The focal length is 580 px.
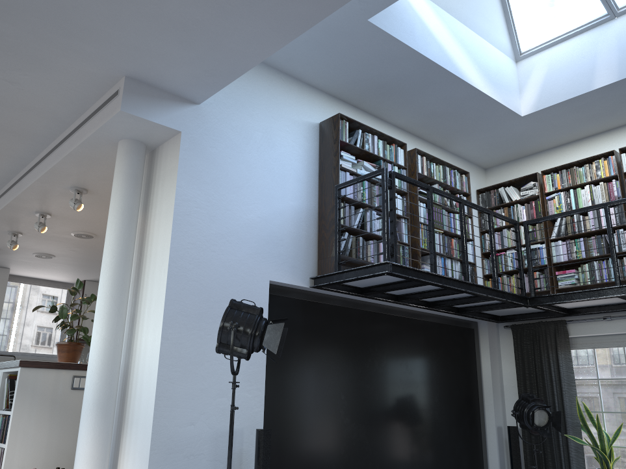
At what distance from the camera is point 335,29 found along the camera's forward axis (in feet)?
16.3

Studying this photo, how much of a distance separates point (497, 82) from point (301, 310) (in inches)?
129

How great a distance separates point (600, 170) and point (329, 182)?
3196 millimetres

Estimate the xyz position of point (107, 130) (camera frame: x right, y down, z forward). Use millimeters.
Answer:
(-1702, -864, 4719)

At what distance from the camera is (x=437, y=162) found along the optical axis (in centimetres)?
677

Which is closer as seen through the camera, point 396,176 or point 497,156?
point 396,176

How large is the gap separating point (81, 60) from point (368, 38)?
2426 millimetres

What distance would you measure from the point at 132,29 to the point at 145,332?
224 cm

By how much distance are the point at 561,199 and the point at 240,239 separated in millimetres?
3996

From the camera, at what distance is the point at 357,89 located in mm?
5954

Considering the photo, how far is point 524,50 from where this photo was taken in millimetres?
6550

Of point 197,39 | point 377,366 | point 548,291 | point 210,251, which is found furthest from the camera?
point 548,291

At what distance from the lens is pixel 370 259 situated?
5.59m

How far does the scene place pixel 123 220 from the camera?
4.68 meters

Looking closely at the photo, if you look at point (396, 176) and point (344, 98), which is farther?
point (344, 98)

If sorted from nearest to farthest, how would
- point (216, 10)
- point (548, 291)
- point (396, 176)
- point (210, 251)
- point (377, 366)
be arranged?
point (216, 10) → point (210, 251) → point (396, 176) → point (377, 366) → point (548, 291)

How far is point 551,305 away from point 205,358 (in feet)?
13.0

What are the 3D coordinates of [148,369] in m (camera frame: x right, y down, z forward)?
(-1.22, 1.00, 4.30)

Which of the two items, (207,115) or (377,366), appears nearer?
(207,115)

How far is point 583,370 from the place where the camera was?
6608 mm

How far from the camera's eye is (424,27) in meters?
5.44

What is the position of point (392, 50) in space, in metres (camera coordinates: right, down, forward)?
(0.73, -1.70, 5.27)

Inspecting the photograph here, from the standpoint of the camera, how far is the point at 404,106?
20.6 ft
